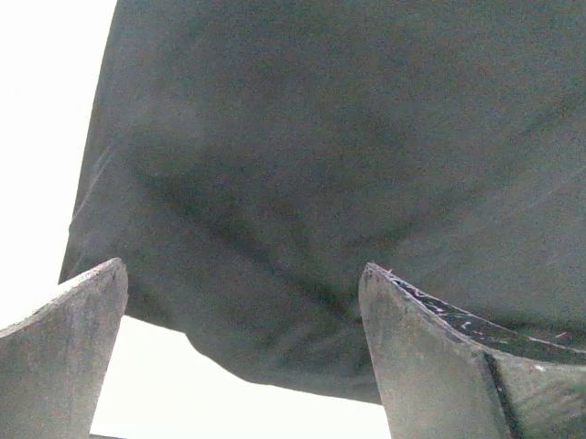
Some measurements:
**Question:** distance from camera to the spot at (x=101, y=219)?
**Answer:** That's 19cm.

**Question:** Which one is less deep in the scene, the spot at (x=404, y=286) or the spot at (x=440, y=338)?
**Answer:** The spot at (x=440, y=338), it seems.

**Question:** the depth at the spot at (x=387, y=53)?
**Answer:** About 18cm.

**Question:** Depth of the spot at (x=584, y=153) from the viewer?
**Answer:** Roughly 22cm.

**Question:** From the camera's point of view, which is nearer: the spot at (x=387, y=269) or the spot at (x=252, y=193)?
**Answer:** The spot at (x=252, y=193) is nearer.

**Question:** Distance from the spot at (x=404, y=286) to the spot at (x=584, y=153)?
**Answer:** Somewhere around 17cm.

